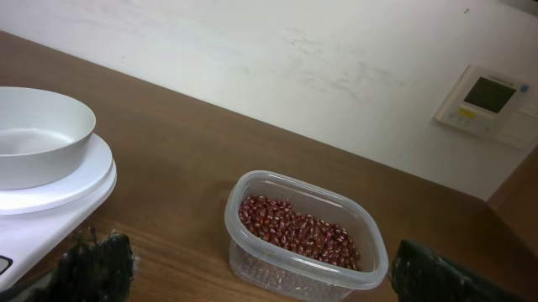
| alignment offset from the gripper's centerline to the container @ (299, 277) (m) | 0.03 to the right; 0.13 down |
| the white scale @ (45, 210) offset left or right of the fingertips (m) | 0.20 to the left |
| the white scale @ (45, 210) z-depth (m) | 0.24 |
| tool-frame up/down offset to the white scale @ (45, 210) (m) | 0.08 down |
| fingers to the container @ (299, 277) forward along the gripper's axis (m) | 0.10 |
